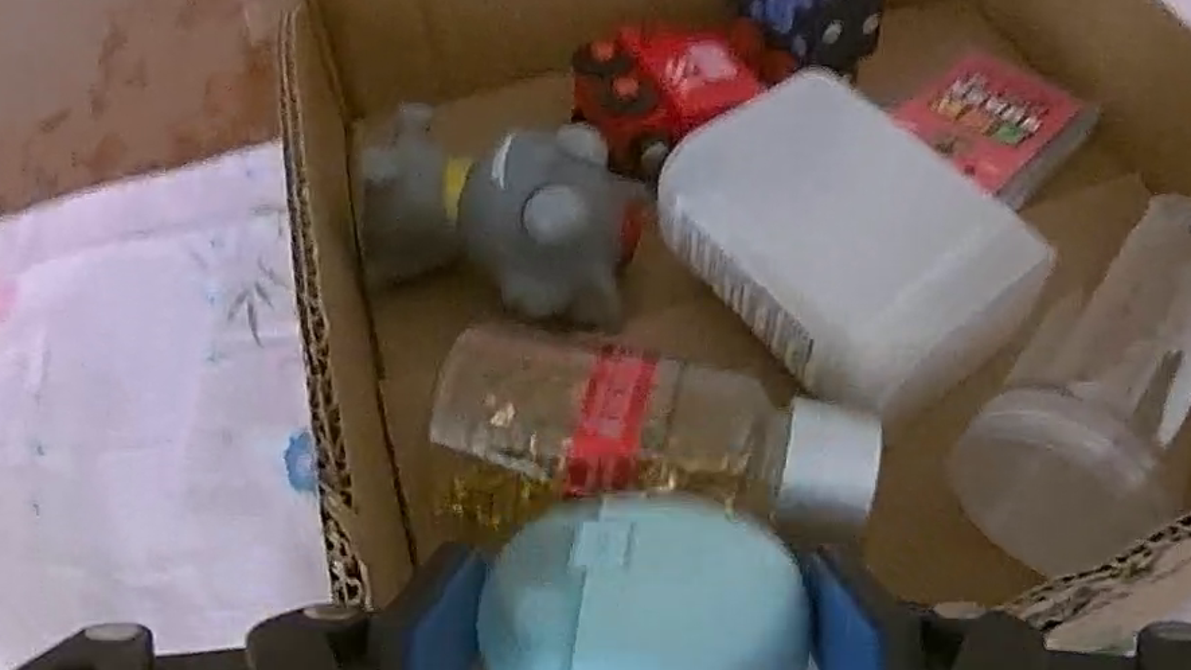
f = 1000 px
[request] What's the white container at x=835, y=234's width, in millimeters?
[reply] About 87mm.
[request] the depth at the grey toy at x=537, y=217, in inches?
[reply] About 9.6in.
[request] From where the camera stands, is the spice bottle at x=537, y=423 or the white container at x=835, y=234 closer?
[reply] The spice bottle.
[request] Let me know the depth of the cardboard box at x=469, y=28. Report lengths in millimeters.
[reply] About 315mm.
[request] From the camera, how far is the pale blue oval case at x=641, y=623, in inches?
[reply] About 5.1in.
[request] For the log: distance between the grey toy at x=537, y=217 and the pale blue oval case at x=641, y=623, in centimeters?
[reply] About 13.4cm.
